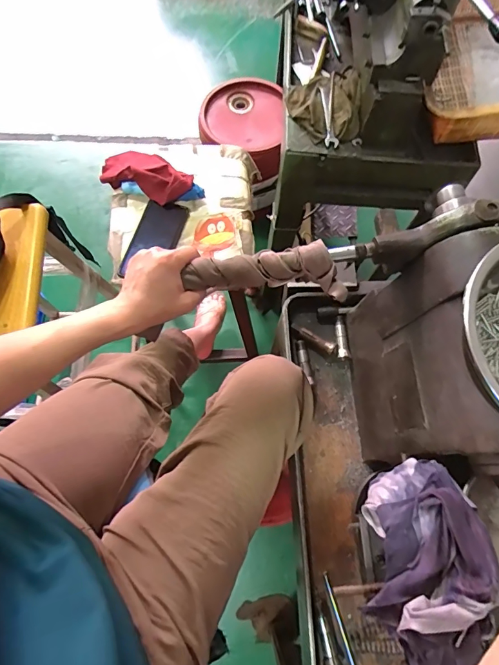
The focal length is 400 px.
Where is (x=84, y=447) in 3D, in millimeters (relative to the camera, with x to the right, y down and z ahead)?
(-200, 139, 483)

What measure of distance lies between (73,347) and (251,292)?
106.3 centimetres

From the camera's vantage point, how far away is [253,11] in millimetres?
1912

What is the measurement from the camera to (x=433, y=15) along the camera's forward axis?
0.55 metres

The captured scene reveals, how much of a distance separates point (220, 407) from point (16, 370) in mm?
223

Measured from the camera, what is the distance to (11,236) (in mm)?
654

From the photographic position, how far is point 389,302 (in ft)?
1.64

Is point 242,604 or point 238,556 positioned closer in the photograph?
point 238,556

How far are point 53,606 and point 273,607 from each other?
96.1cm

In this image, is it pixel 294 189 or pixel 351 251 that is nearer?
pixel 351 251

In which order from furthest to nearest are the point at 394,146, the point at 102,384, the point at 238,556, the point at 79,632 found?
the point at 394,146, the point at 102,384, the point at 238,556, the point at 79,632

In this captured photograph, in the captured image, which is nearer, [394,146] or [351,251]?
[351,251]

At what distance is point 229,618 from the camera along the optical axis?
1.10 metres

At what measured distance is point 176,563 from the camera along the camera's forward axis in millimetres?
391

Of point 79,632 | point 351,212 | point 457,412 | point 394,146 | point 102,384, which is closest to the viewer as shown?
point 79,632

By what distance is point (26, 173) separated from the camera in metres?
1.55

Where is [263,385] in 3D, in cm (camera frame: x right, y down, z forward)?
(1.7, 6.6, 49.7)

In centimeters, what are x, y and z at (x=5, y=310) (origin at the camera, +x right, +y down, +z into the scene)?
(-36.9, -3.4, 60.4)

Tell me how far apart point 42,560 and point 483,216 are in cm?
51.5

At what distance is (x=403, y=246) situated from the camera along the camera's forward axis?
1.420ft

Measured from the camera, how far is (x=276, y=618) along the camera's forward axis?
1054 millimetres

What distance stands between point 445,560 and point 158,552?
0.27 metres

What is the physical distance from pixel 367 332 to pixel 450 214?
208 mm
